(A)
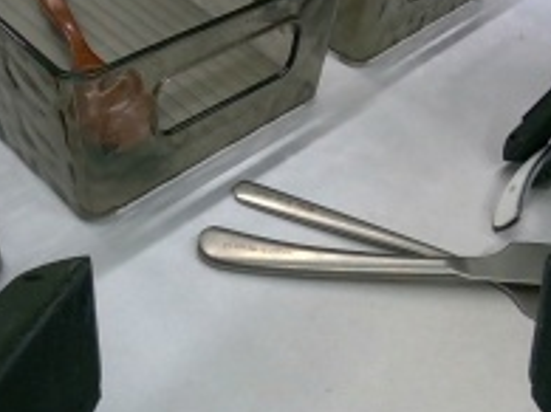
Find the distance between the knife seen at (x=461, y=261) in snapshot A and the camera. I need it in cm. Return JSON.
{"answer_cm": 26.6}

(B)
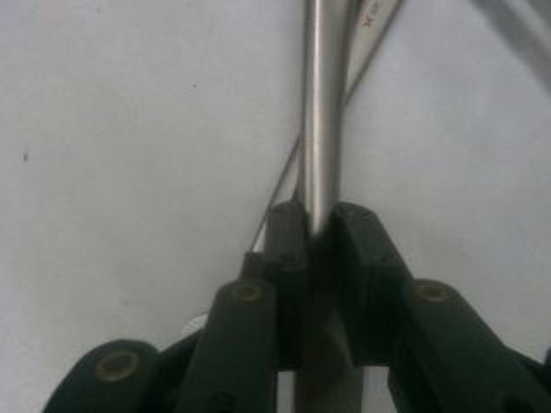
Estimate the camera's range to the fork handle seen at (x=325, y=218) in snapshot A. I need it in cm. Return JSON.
{"answer_cm": 27.8}

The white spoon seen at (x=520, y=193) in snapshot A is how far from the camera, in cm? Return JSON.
{"answer_cm": 30.8}

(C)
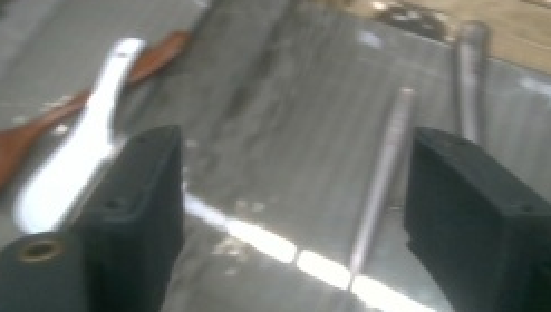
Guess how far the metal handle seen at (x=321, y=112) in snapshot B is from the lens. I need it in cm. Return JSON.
{"answer_cm": 9.5}

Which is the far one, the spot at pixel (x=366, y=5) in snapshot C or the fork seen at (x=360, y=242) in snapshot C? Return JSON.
{"answer": "spot at pixel (x=366, y=5) in snapshot C"}

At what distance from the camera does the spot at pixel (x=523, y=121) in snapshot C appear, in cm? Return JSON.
{"answer_cm": 26.6}

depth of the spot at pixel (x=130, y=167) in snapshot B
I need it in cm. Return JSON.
{"answer_cm": 12.2}

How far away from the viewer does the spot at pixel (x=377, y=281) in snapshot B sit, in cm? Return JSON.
{"answer_cm": 6.7}

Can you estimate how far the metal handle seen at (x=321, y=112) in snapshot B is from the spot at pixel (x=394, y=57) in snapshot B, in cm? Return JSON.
{"answer_cm": 3.7}

